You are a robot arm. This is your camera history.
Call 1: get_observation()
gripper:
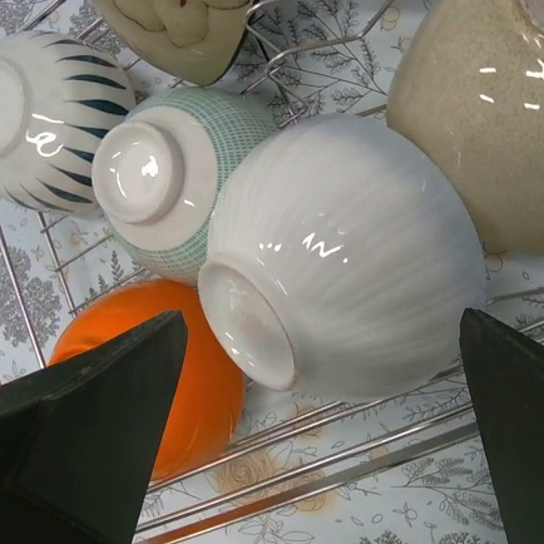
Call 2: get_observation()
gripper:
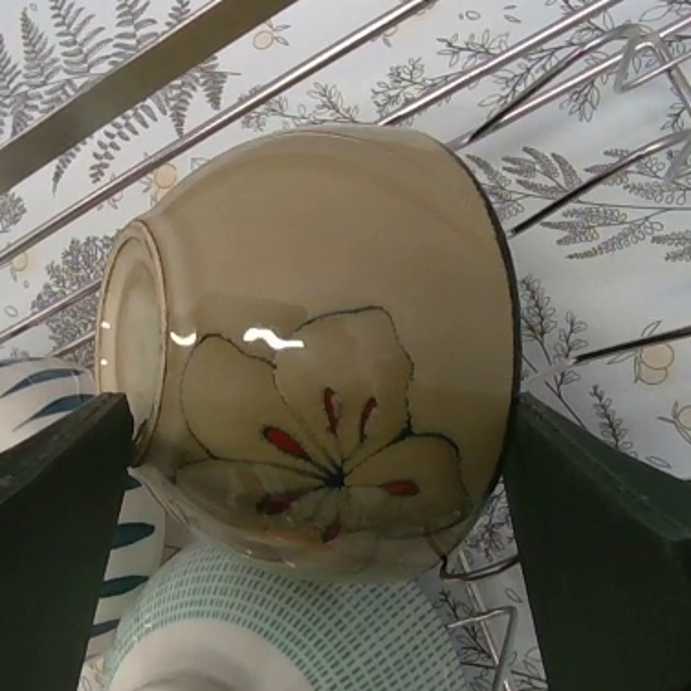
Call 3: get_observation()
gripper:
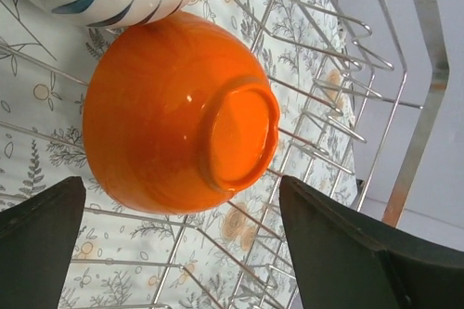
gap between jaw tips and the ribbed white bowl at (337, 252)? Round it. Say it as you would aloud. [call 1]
Two centimetres.
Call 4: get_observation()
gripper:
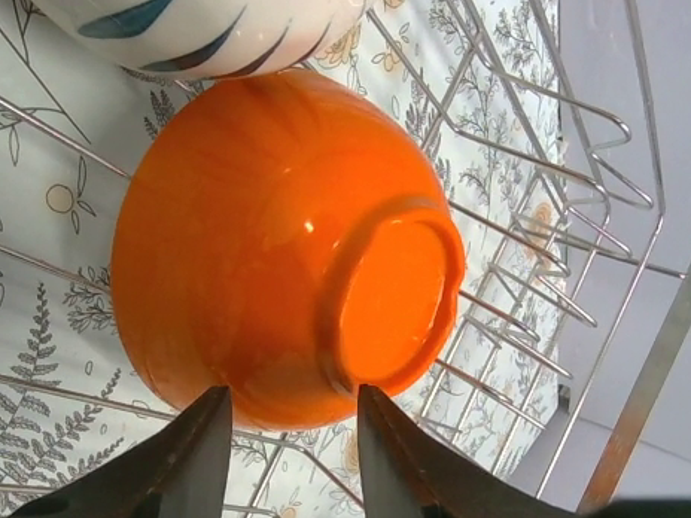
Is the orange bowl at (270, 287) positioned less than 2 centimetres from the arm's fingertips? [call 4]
No.
